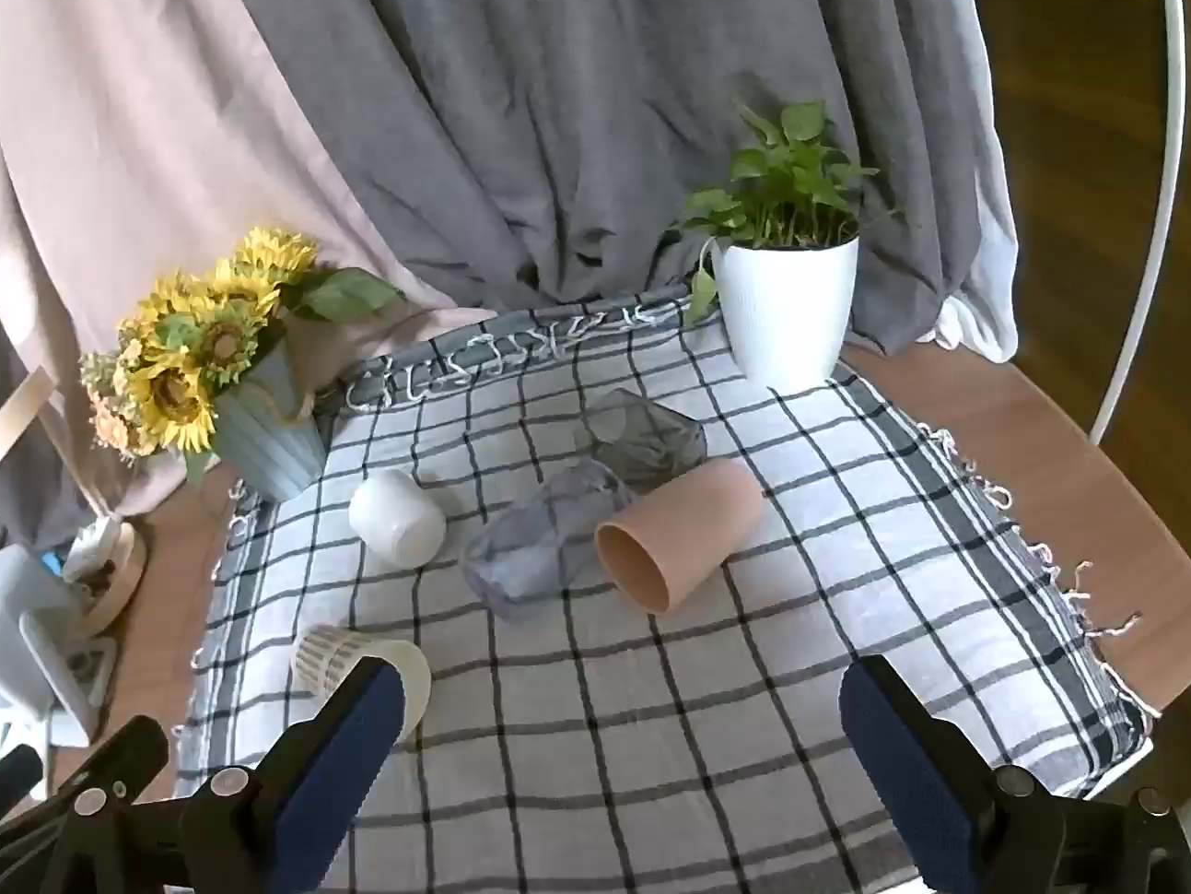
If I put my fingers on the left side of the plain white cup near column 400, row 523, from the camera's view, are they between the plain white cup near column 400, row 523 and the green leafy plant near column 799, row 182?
no
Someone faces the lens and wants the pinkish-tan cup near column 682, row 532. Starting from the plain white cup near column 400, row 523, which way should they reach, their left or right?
left
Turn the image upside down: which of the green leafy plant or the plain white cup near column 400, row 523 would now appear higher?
the plain white cup
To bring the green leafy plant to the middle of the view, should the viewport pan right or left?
right
